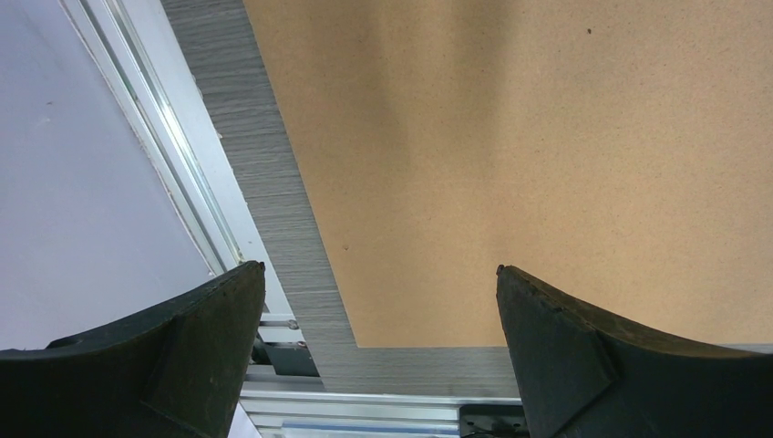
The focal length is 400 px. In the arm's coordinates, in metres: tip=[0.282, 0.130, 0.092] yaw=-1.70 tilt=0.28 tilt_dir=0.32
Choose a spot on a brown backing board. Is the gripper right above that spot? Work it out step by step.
Brown backing board: at (541, 145)
Going straight down, the gripper lands at: (398, 174)
Offset right in the picture ~ 0.069 m
Offset up in the picture ~ 0.020 m
Picture right, in the arm's axes = (cos(yaw), sin(yaw)) = (cos(-1.70), sin(-1.70)) = (-0.129, -0.992)
Picture up, in the arm's axes = (-sin(yaw), cos(yaw)) = (0.992, -0.129)
Move = offset right * picture right + offset up * picture up = 0.069 * (-0.129, -0.992) + 0.020 * (0.992, -0.129) = (0.011, -0.071) m
Goal = tip + move = (0.282, 0.130) + (0.011, -0.071) = (0.293, 0.059) m
Distance to move = sqrt(0.011**2 + (-0.071)**2) = 0.072 m
Lined up (within 0.02 m)? 0.072 >= 0.02, so no
